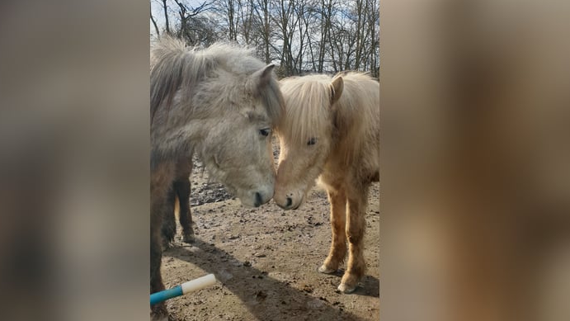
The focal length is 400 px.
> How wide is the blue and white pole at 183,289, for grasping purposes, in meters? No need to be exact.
Something like 0.03 m.
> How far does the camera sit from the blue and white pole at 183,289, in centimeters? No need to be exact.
The depth is 131 cm.
